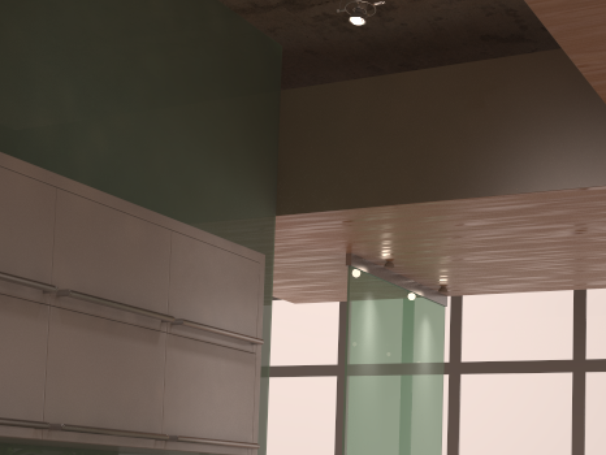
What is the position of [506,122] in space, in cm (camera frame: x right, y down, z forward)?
(82, -42, 470)

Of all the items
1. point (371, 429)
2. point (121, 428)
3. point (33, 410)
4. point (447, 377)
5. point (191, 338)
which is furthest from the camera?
point (447, 377)

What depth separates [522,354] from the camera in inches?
355

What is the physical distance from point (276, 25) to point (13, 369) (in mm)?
2472

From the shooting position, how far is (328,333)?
32.4 ft

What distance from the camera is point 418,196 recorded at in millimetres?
4819

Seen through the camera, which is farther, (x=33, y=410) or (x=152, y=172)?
(x=152, y=172)

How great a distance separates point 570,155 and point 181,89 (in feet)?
5.04

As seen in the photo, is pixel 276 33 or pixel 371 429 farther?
pixel 371 429

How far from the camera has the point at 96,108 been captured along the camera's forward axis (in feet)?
13.4

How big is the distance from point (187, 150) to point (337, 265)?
181 centimetres

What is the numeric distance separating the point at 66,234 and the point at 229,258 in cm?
86

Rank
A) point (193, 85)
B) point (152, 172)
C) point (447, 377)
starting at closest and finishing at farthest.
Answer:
point (152, 172)
point (193, 85)
point (447, 377)

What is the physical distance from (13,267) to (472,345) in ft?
21.5

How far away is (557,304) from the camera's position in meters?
8.96

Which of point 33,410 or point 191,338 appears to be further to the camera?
point 191,338

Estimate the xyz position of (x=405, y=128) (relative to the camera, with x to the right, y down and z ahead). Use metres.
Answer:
(0.43, -0.41, 4.92)

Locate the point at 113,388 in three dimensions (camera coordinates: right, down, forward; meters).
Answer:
(-0.57, 0.48, 3.41)

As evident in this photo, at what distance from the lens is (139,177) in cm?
427

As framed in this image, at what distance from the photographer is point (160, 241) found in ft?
12.1

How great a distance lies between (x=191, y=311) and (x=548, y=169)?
1.62m

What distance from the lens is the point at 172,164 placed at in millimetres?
4458

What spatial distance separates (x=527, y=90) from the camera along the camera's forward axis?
469 centimetres
